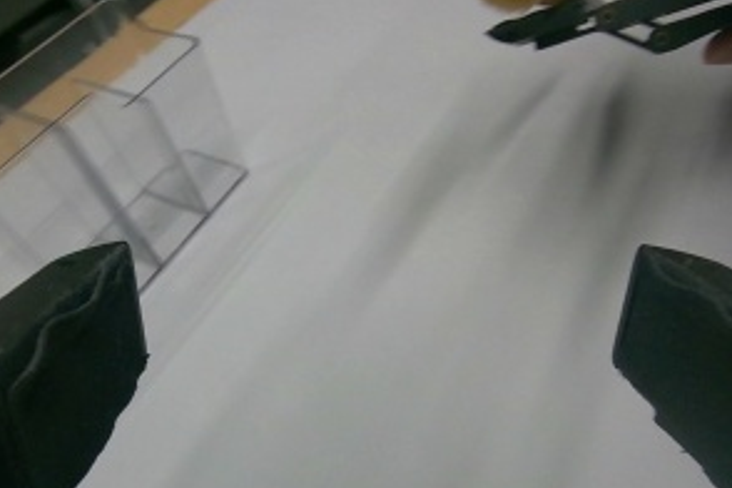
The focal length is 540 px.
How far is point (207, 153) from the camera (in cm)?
30.0
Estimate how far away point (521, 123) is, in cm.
32.5
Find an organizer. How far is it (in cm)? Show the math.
Position in the image: (88, 153)
Edge pixels: (2, 238), (197, 43)
Apparent size = √((197 - 2)² + (238 - 43)²) = 276 px
Real size ≈ 12.9 cm
Distance = focal length · real size / apparent size = 540 · 12.9 / 276 = 25.2 cm
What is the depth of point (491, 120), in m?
0.330
